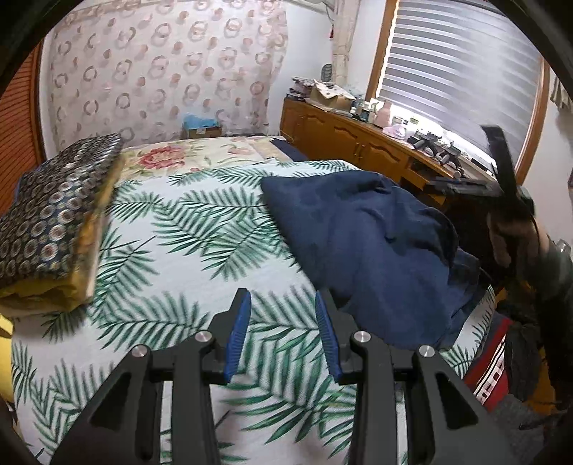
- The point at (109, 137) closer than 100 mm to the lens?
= no
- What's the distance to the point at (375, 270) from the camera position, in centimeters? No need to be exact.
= 22
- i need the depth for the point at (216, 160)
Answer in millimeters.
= 1065
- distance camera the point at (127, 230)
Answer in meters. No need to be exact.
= 0.23
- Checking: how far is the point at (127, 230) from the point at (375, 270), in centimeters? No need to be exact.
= 30
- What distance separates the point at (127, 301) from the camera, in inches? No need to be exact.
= 6
